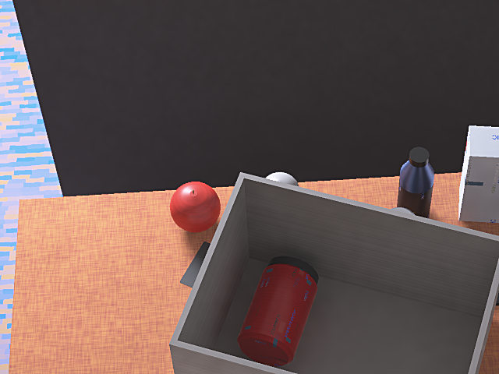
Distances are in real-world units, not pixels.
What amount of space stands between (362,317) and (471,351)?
0.173 meters

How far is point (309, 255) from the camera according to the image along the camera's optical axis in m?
2.067

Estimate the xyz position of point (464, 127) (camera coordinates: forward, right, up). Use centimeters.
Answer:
(268.9, 43.1, 12.0)

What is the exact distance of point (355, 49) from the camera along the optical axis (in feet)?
8.143

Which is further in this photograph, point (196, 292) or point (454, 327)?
point (454, 327)

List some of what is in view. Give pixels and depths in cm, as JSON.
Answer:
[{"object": "bottle", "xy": [416, 183], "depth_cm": 206.4}]

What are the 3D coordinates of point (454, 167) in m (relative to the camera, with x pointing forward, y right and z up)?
(2.797, 0.428, 0.042)

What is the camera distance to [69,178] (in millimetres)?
2763

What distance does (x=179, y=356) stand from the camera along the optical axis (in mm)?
1819

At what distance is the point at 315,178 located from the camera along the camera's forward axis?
2.804 metres

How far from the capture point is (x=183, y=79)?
2528 mm

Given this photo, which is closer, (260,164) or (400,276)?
(400,276)

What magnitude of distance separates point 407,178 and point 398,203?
3.29 inches

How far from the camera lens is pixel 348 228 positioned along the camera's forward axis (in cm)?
197.4

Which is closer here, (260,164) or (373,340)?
(373,340)

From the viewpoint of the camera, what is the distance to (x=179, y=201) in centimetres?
212.1

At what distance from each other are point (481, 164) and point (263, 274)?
14.60 inches

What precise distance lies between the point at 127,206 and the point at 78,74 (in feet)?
1.317
